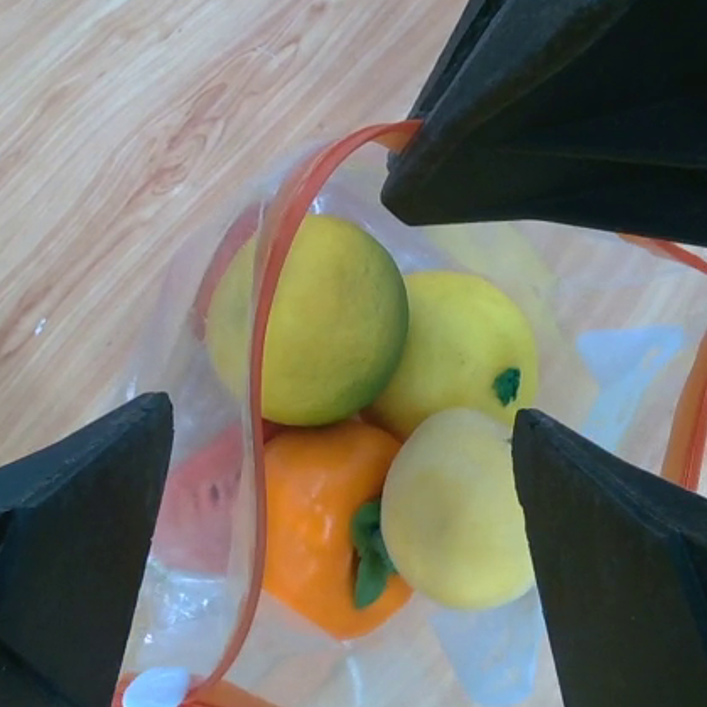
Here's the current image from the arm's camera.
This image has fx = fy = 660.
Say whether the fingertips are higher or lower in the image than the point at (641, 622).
higher
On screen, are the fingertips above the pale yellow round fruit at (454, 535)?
yep
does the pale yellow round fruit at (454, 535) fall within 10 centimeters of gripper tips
yep
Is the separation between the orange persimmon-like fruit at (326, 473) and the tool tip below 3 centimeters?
nope
